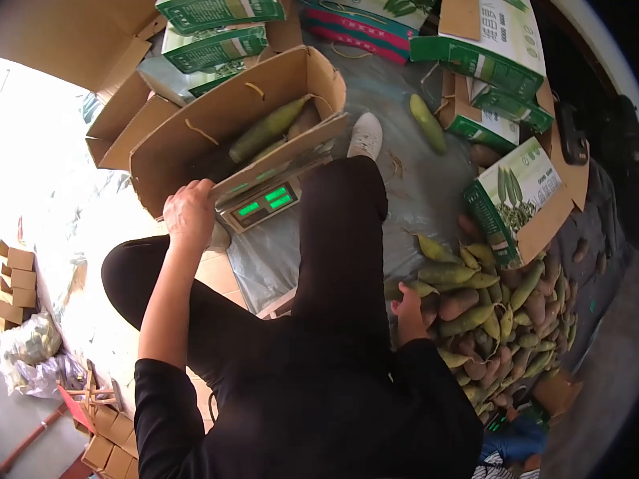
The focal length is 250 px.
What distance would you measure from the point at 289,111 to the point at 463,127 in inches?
20.40

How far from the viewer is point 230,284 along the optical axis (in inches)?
29.19

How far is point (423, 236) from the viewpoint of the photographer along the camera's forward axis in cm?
70.2

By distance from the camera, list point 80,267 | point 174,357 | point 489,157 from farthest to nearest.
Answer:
1. point 80,267
2. point 489,157
3. point 174,357

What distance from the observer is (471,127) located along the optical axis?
0.573m

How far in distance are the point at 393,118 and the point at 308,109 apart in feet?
1.029

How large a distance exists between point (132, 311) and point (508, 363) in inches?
41.87

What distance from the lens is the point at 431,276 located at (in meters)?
0.685

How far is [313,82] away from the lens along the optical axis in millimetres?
419

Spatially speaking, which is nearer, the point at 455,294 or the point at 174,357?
the point at 174,357

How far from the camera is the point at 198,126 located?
1.245 ft

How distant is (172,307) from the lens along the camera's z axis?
27.7 cm

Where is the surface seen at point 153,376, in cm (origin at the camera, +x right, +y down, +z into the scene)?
(-20.8, 18.0, 22.5)

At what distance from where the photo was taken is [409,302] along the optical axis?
60.7 centimetres

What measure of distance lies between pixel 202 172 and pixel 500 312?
1.008m

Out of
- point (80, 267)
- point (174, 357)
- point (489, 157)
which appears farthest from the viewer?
point (80, 267)

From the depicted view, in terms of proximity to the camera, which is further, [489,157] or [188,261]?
[489,157]

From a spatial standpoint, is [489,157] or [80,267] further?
[80,267]

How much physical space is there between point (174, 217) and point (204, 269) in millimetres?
464

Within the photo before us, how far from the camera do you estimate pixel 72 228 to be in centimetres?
67.5

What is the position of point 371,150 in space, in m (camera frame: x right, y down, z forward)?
(0.140, -0.234, 0.607)

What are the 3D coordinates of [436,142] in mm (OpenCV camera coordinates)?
(361, -288, 642)

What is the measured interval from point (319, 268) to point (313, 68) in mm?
346
